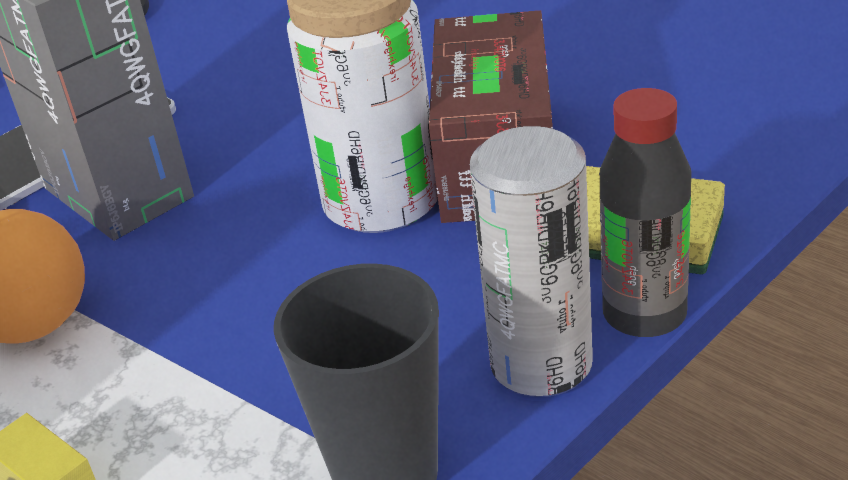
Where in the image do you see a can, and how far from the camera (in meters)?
(534, 258), 0.552 meters

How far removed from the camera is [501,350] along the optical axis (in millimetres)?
598

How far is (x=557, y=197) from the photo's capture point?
53.4cm

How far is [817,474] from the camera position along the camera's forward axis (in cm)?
143.8

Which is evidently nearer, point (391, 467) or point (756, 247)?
point (391, 467)

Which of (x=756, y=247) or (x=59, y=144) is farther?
(x=59, y=144)

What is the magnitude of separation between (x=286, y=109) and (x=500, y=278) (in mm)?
348

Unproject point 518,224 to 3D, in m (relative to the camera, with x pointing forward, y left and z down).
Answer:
(0.541, -0.042, -0.007)

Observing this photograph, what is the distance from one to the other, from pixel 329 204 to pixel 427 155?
0.222 feet

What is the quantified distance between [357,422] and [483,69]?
0.296 meters

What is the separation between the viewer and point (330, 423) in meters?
0.520

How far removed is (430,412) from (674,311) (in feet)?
0.543

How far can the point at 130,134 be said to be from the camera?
0.737 metres

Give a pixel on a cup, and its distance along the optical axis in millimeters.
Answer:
[373, 400], 505 millimeters

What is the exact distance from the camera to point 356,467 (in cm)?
53.8

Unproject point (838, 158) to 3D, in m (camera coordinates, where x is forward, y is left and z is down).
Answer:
(0.746, -0.257, -0.051)

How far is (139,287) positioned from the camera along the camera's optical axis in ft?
2.363

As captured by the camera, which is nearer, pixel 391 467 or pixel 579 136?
pixel 391 467

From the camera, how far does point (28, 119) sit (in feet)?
2.526
